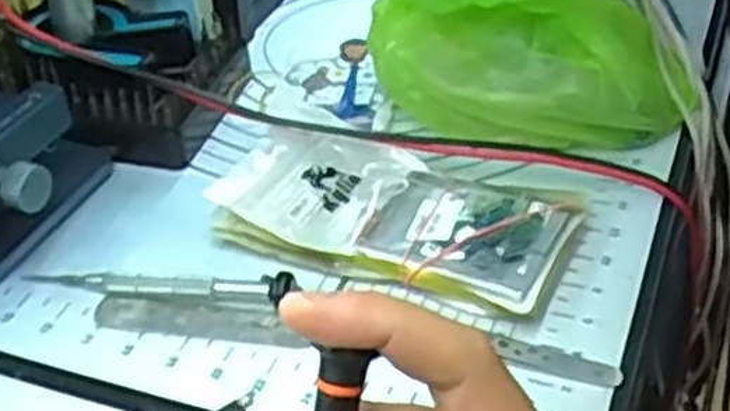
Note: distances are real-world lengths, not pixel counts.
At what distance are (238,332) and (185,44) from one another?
0.200 meters

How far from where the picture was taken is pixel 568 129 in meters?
0.492

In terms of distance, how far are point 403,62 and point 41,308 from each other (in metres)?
0.209

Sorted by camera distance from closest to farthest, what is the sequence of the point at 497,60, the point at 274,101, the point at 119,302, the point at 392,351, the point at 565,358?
the point at 392,351, the point at 565,358, the point at 119,302, the point at 497,60, the point at 274,101

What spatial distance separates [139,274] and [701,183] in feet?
0.961

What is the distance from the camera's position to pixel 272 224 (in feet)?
1.483

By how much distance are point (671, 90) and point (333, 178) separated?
0.589ft

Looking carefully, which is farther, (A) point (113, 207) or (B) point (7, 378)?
(A) point (113, 207)

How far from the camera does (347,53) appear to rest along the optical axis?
0.610m

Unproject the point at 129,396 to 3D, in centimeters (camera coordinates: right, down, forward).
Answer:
(-9.2, 7.5, 40.4)

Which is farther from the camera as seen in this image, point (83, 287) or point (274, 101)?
point (274, 101)

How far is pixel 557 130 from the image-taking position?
494 mm

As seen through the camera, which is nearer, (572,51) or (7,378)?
(7,378)

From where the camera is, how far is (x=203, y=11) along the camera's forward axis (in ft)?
1.948

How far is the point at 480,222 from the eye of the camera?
0.448 metres

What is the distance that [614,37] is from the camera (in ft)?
1.601

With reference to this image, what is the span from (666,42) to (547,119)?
0.088 meters

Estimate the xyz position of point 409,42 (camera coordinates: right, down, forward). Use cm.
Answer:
(2.2, -8.2, 52.0)

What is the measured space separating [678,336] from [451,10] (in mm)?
265

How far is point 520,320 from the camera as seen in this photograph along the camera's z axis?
1.365 ft

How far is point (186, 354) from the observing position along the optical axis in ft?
1.381

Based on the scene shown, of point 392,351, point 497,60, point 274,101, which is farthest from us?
point 274,101

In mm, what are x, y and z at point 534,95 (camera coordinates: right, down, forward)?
(80, -51, 480)
